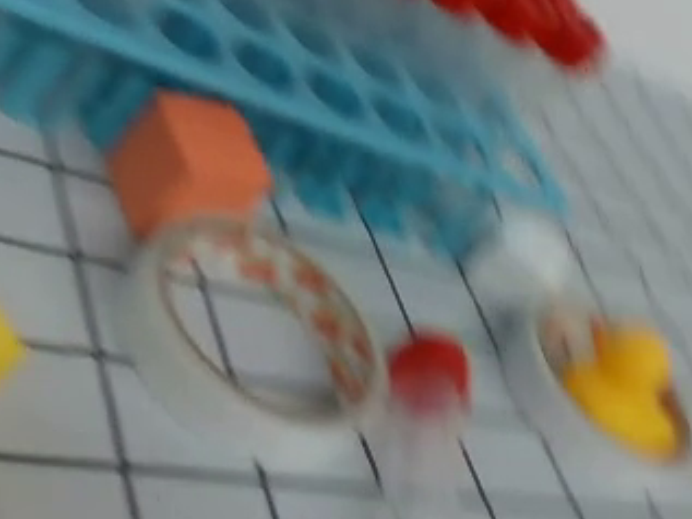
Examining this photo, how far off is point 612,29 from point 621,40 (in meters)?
0.014

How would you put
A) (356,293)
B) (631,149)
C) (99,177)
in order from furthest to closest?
(631,149) → (356,293) → (99,177)

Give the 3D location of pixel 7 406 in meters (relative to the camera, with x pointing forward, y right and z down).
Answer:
(0.349, -0.088, 0.039)

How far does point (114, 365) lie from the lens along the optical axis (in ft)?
1.265

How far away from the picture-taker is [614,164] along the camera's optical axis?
0.769 metres

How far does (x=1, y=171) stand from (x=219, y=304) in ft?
0.265

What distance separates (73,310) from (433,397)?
0.135 m

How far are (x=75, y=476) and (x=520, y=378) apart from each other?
215mm

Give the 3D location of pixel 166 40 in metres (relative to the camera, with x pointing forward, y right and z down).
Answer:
(0.448, -0.060, -0.074)

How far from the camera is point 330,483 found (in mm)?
409

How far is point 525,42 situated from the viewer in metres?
0.507

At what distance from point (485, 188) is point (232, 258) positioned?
12.0 cm

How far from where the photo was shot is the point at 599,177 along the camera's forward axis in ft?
2.427

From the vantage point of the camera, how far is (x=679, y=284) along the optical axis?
2.311 feet

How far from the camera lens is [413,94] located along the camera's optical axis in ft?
1.685

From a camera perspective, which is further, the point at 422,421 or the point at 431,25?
the point at 431,25

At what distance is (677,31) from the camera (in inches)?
35.59

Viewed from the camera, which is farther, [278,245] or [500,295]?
[500,295]

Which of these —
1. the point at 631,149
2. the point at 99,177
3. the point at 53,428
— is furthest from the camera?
the point at 631,149

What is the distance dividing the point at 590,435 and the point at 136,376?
0.191 metres

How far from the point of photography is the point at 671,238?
74.6 centimetres

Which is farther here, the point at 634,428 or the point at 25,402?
the point at 634,428

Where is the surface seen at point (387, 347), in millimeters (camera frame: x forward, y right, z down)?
(481, 15, 32)
